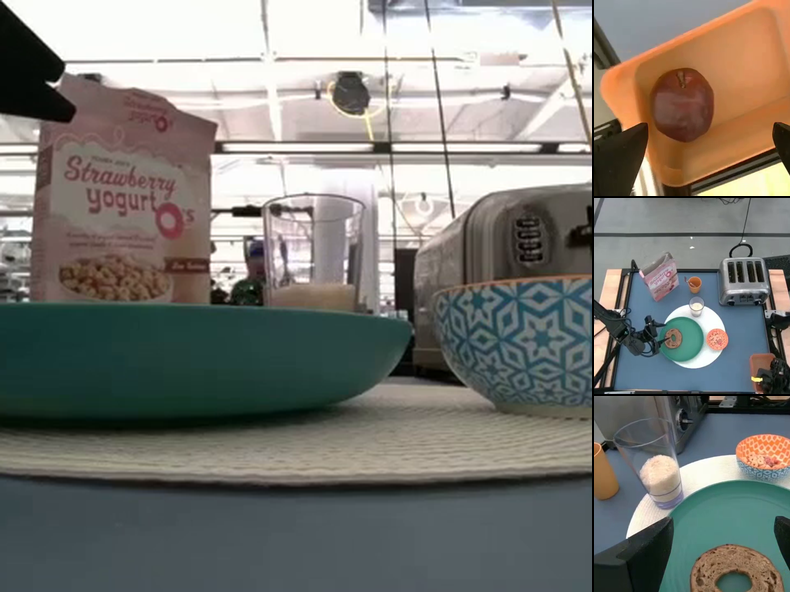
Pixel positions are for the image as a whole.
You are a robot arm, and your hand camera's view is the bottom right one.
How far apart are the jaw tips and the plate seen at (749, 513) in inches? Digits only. 8.1
